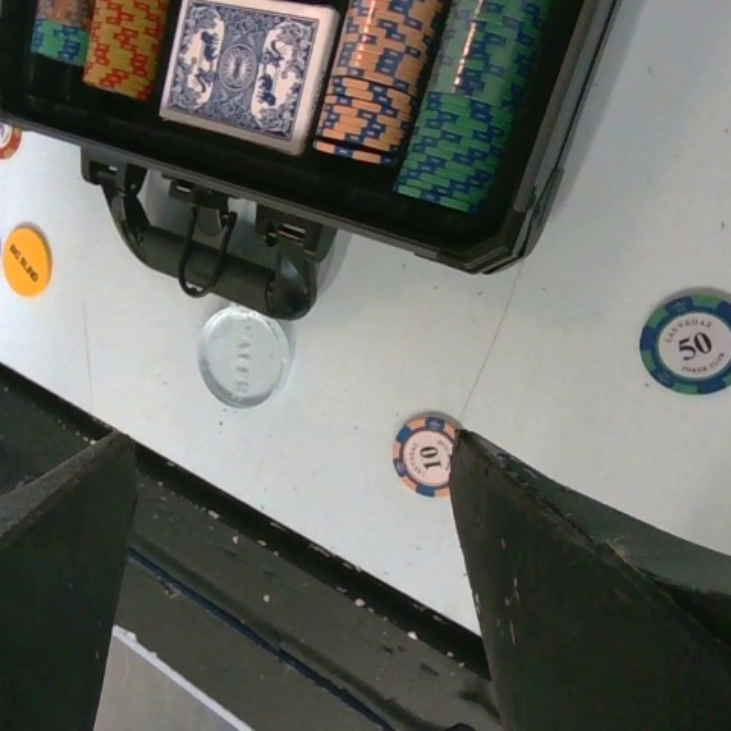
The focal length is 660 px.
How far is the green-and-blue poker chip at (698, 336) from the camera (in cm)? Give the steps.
Real size: about 4.0 cm
Opposite edges: (698, 294), (698, 393)
Apparent size = 393 - 294 = 99 px
Depth = focal length * real size / apparent size = 660 * 4.0 / 99 = 26.7 cm
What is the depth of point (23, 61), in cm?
38.3
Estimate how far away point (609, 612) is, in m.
0.07
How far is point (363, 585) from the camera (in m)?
0.36
